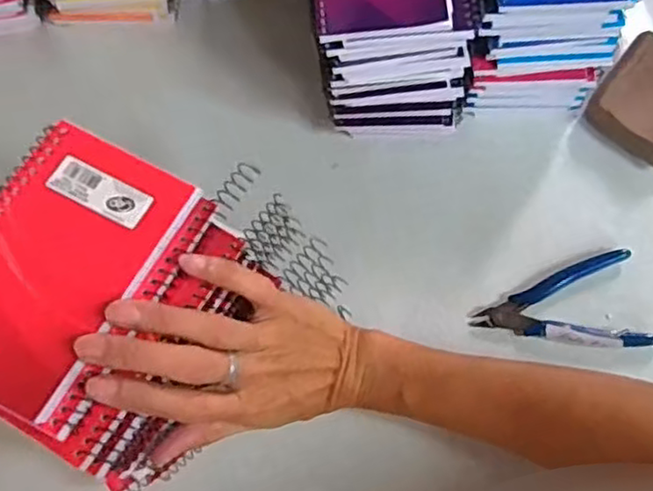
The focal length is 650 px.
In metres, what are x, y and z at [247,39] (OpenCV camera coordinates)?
(-0.058, -0.164, 0.562)

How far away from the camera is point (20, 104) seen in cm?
56.8

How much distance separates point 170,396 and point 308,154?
0.238 metres

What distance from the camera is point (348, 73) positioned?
0.430 m

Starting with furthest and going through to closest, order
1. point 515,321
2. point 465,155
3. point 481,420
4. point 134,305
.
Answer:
point 465,155 > point 515,321 > point 481,420 > point 134,305

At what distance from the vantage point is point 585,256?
1.480 feet

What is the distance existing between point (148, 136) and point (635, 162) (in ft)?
1.205

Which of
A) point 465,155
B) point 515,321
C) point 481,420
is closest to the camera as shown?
point 481,420

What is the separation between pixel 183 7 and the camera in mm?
574

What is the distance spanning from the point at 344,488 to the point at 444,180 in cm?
22.9

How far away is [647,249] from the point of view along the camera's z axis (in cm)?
44.0

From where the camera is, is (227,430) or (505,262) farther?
(505,262)

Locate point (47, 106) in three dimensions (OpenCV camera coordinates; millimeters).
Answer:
(-209, -105, 566)

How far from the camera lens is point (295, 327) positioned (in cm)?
37.0

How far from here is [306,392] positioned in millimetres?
374

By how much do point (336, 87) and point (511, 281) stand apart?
0.177 metres

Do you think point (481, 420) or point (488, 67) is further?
point (488, 67)

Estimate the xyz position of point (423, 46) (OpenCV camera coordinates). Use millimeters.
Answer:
(63, -124, 413)

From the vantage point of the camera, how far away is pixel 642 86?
0.467 metres

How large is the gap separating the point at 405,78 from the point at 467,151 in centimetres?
8.5

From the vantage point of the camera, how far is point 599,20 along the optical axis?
409 millimetres

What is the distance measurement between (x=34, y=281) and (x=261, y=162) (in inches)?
8.09

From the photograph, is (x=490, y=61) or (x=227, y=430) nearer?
(x=227, y=430)
